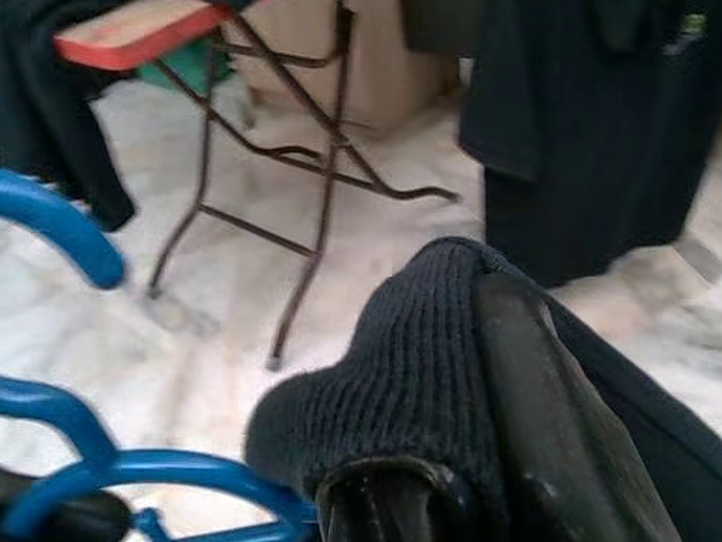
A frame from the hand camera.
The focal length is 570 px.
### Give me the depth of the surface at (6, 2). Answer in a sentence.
Relative to the camera, the surface at (6, 2) sits at a depth of 57.4 centimeters.

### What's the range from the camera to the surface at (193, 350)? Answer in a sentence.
Seen from the camera, the surface at (193, 350) lies at a depth of 119.1 centimeters.

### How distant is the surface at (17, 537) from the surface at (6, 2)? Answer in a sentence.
The surface at (6, 2) and the surface at (17, 537) are 59.7 centimeters apart.

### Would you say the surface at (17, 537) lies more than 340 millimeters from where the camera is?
No

